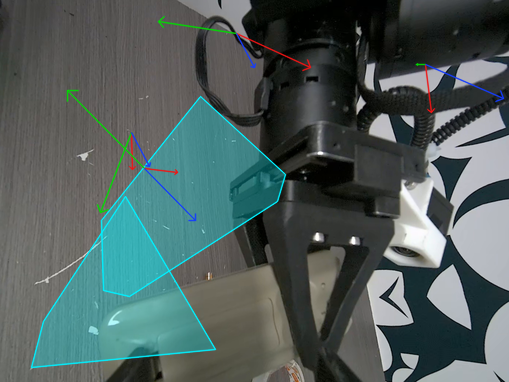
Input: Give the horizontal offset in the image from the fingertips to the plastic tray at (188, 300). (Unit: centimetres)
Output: left by 1.9 centimetres
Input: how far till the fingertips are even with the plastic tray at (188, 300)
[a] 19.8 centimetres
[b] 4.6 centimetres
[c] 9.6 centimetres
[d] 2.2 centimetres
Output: [d] 2.2 centimetres
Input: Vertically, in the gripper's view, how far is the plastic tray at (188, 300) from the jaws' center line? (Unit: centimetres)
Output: up by 0.7 centimetres
